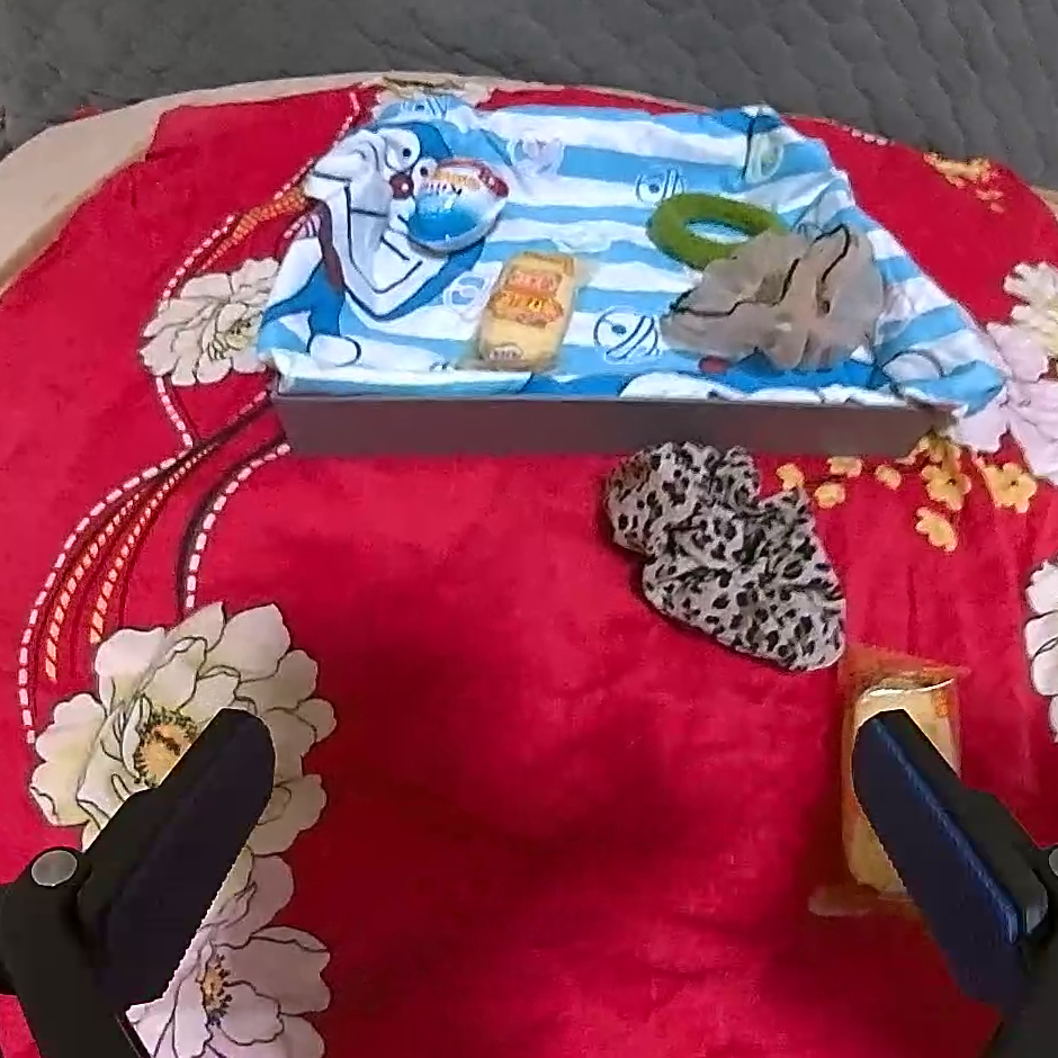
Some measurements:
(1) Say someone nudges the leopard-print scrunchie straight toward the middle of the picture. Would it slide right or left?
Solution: left
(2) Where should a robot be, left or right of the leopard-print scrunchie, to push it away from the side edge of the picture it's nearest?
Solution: right
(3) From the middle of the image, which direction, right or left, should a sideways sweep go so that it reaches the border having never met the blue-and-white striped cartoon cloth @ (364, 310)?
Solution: right
